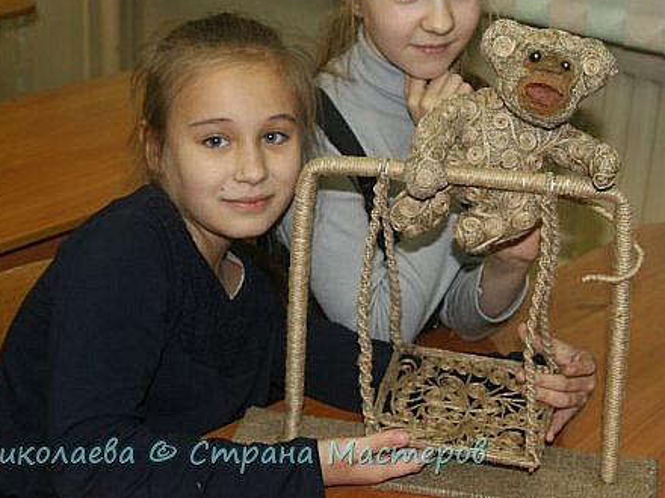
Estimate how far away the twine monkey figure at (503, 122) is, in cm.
93.7
